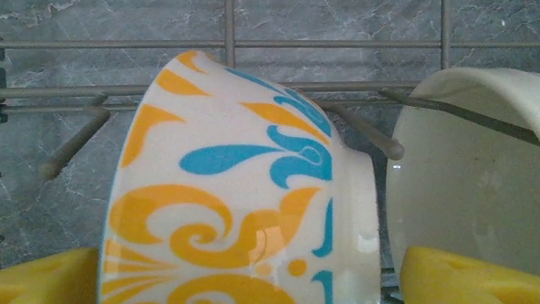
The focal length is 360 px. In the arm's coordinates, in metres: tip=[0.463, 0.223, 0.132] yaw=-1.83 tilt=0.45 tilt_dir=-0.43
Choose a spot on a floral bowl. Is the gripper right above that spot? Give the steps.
Floral bowl: at (230, 225)
Spot straight below the gripper: (253, 264)
Error right in the image ≈ -0.006 m
Error up in the image ≈ 0.016 m
Image right, in the arm's axes = (cos(yaw), sin(yaw)) = (cos(-1.83), sin(-1.83)) = (-0.256, -0.967)
Image up, in the arm's axes = (-sin(yaw), cos(yaw)) = (0.967, -0.256)
Move = error right × image right + error up × image up = -0.006 × (-0.256, -0.967) + 0.016 × (0.967, -0.256) = (0.017, 0.002) m
Target = tip + move = (0.463, 0.223) + (0.017, 0.002) = (0.480, 0.225) m
Length of the move = √(0.017² + 0.002²) = 0.017 m
Lined up (within 0.02 m)? 0.017 < 0.02, so yes
